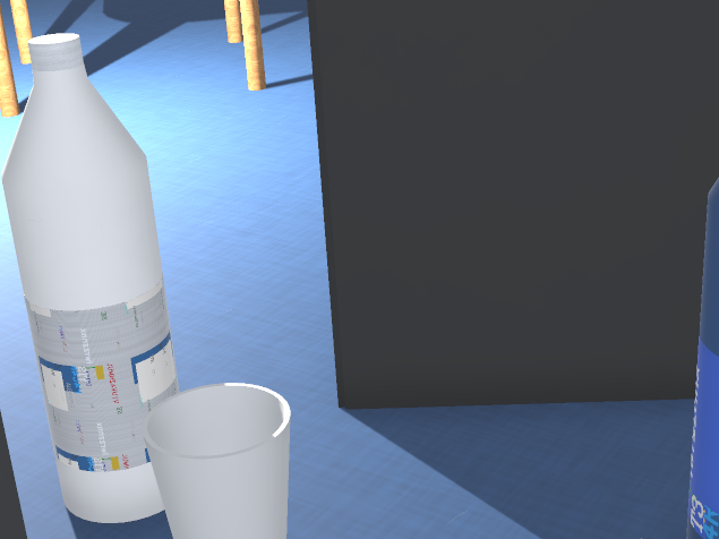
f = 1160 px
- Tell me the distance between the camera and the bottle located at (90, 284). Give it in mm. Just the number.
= 694
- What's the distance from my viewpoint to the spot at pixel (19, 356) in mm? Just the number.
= 998
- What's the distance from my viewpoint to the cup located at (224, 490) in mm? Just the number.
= 627
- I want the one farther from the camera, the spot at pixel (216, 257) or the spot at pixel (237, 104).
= spot at pixel (237, 104)
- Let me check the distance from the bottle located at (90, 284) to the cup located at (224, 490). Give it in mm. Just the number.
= 157
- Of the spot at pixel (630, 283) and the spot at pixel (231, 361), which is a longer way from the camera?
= spot at pixel (231, 361)
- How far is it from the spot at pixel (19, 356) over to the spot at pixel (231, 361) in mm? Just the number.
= 190
